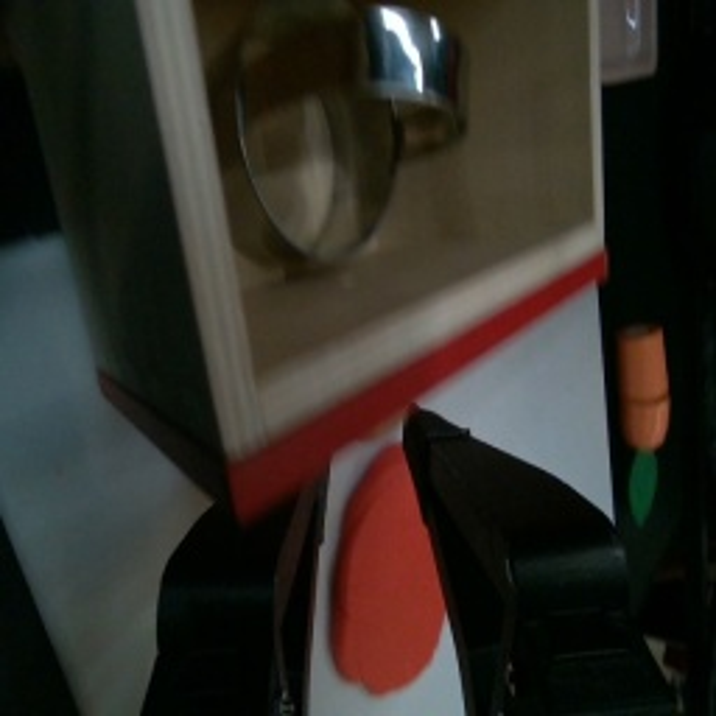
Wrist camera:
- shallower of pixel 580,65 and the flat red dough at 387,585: Pixel 580,65.
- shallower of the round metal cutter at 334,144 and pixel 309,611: Pixel 309,611.
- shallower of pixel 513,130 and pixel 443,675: Pixel 513,130.
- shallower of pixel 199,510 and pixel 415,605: Pixel 199,510.
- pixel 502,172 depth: 140 mm.
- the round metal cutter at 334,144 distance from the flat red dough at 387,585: 150 mm.
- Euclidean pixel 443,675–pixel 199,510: 167 mm.
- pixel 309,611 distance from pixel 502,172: 113 mm.
